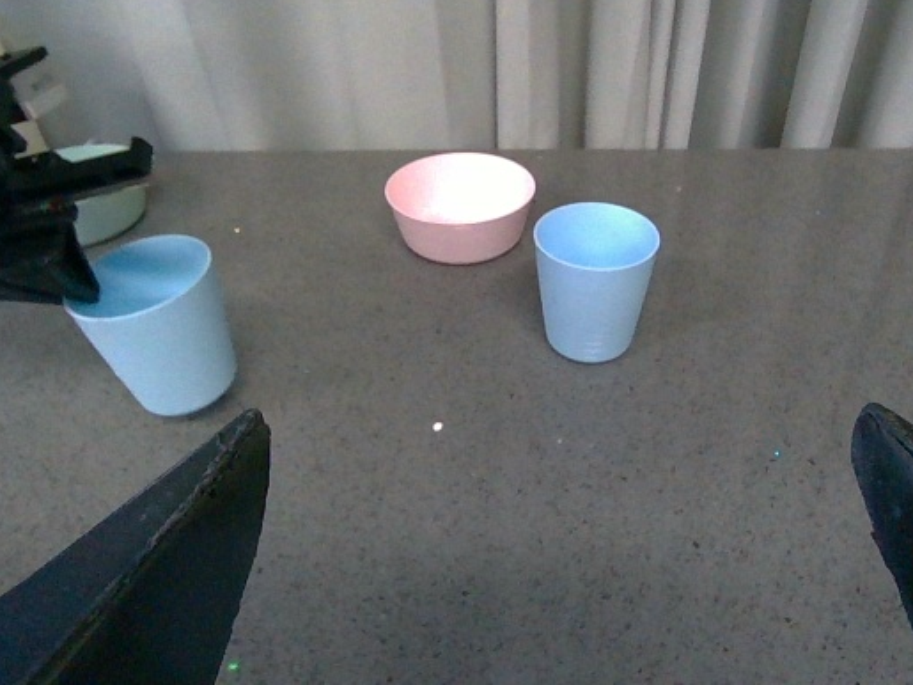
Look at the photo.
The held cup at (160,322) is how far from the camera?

around 14.1 in

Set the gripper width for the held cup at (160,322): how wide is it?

around 2.9 in

